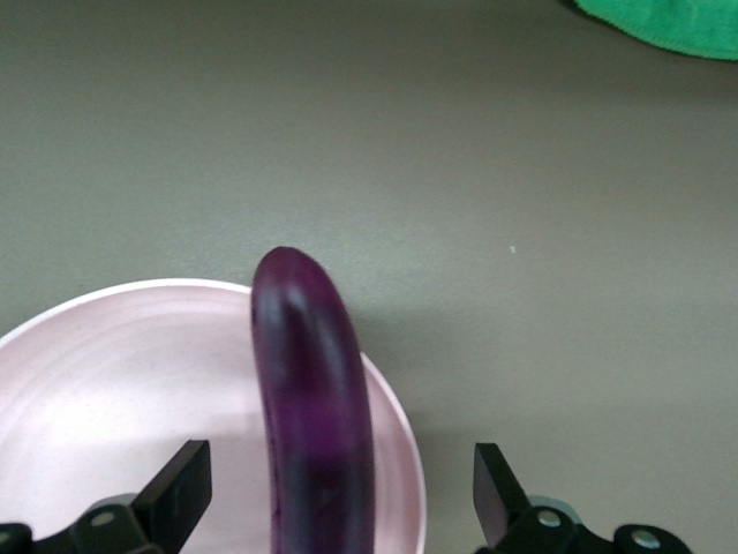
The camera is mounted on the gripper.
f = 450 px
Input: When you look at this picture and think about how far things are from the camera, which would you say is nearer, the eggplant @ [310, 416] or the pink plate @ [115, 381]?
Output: The eggplant.
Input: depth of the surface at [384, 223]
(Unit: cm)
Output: 22.0cm.
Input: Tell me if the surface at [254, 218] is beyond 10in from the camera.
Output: No.
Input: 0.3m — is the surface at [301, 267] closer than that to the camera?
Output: Yes.
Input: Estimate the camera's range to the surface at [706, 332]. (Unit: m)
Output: 0.249m.
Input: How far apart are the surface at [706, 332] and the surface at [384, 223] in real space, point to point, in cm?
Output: 19.3cm.
